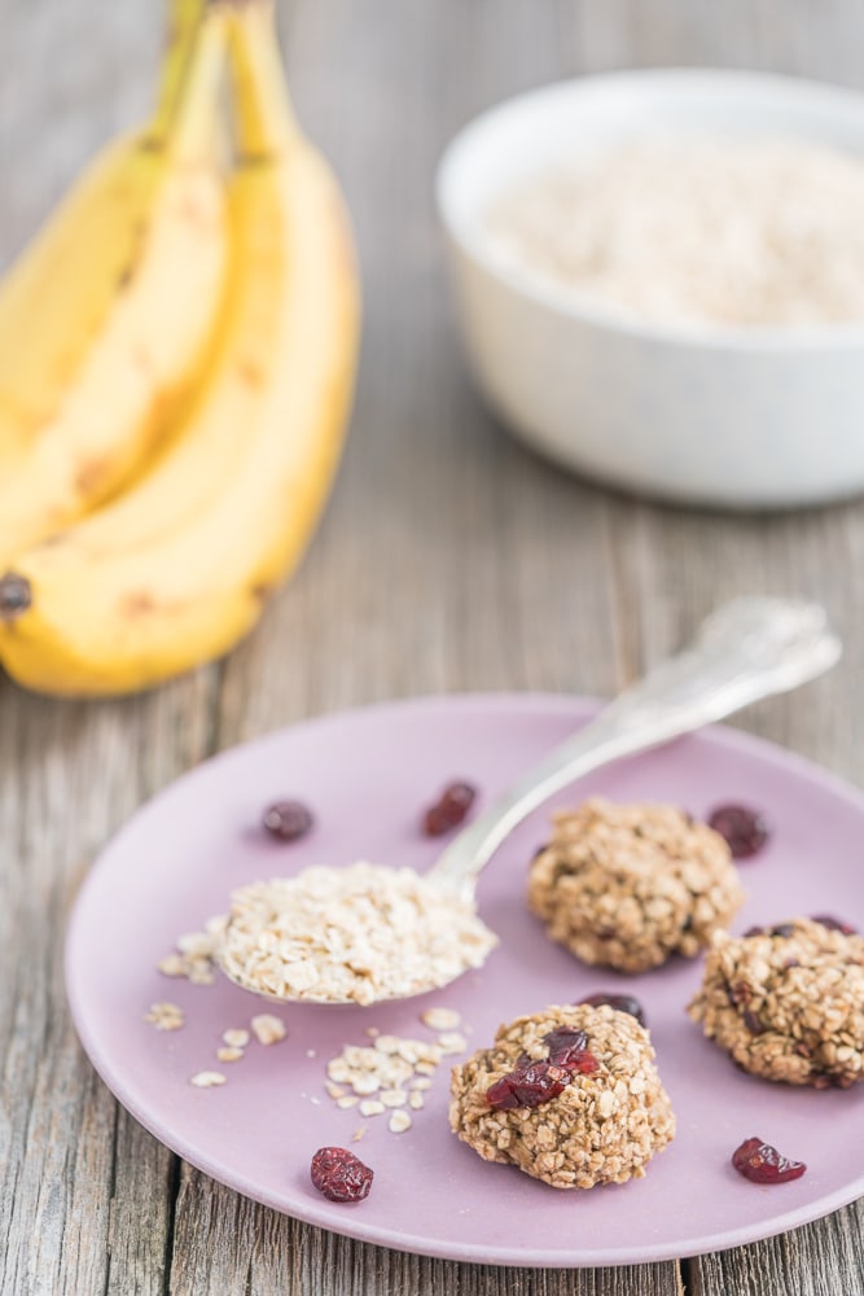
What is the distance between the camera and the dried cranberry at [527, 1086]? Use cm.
It's about 51.1 centimetres away.
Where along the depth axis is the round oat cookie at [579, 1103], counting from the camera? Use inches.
Its depth is about 20.1 inches.
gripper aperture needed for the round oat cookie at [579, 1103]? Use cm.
Maybe 4.6 centimetres.
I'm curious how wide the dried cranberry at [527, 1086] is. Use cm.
Looks like 1.0 centimetres.
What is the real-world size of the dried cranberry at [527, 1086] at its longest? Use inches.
Roughly 0.7 inches.
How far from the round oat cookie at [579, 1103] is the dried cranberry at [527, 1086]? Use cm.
1.2 centimetres
